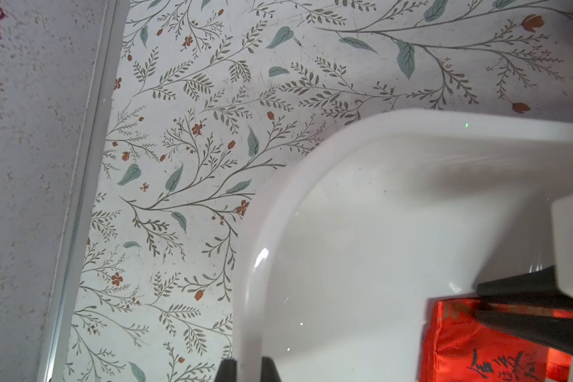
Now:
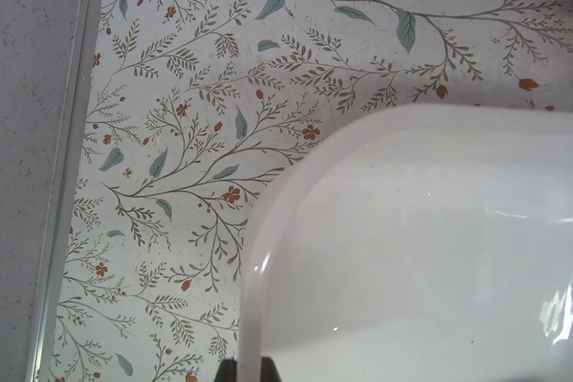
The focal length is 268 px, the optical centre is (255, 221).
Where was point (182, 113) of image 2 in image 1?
[198, 132]
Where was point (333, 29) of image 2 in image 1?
[338, 57]
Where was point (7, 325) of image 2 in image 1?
[21, 335]
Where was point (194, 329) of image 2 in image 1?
[207, 338]
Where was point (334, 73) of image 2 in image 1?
[340, 96]
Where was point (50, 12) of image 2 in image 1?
[75, 40]
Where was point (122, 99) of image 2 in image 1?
[140, 119]
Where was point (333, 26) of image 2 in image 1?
[339, 54]
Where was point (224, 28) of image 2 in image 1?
[238, 56]
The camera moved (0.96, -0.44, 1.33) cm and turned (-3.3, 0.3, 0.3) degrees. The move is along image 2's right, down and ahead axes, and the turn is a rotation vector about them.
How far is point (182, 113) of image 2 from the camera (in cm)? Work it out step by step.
Match in image 1: (198, 132)
Lens distortion: small, but non-square pixels can throw off triangulation
Depth ≈ 28.7 cm
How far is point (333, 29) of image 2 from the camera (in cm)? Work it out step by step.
Match in image 1: (338, 57)
Lens distortion: small, but non-square pixels can throw off triangulation
Depth ≈ 25.2 cm
